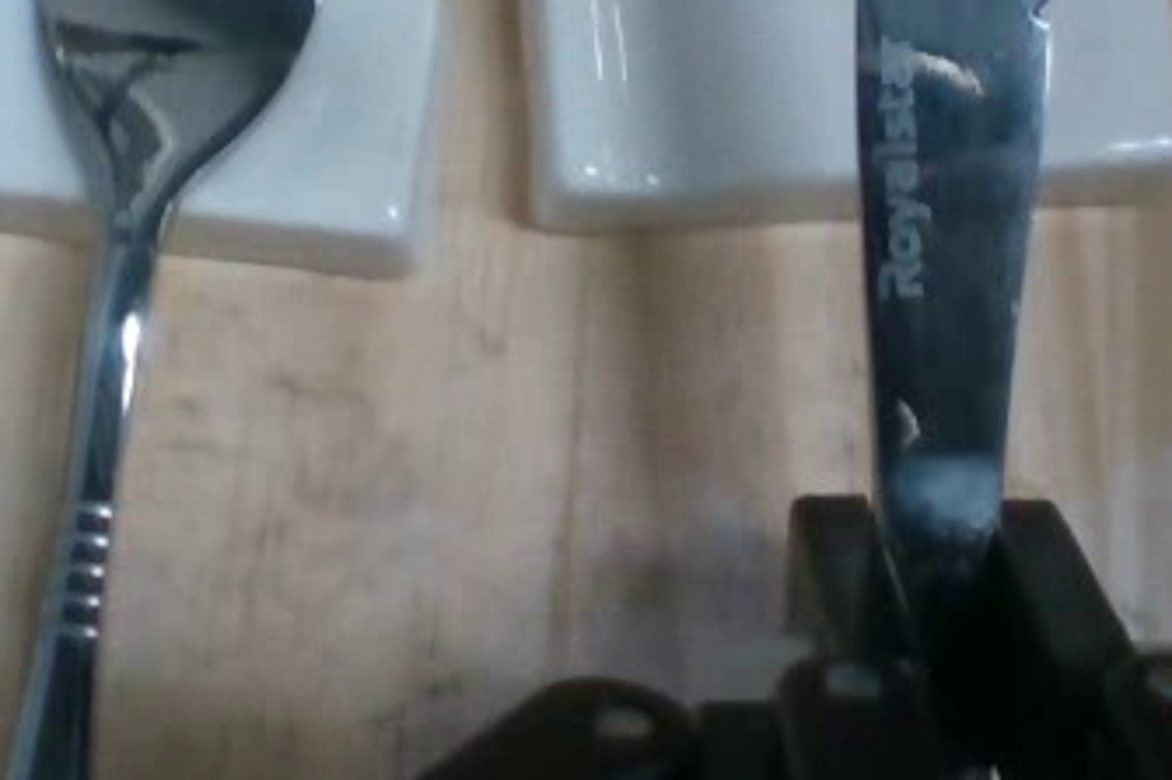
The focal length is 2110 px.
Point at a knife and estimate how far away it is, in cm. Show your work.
Location: (953, 40)
Opposite edges: (858, 40), (1047, 40)
Span in the image = 1047 - 858 = 189 px
Physical span ~ 1.4 cm
Depth = focal length * physical span / span in the image = 2110 * 1.4 / 189 = 15.6 cm
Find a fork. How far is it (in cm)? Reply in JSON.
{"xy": [176, 5], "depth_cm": 23.7}
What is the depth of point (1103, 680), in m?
0.14
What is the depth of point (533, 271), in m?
0.25
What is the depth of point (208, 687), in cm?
23.8
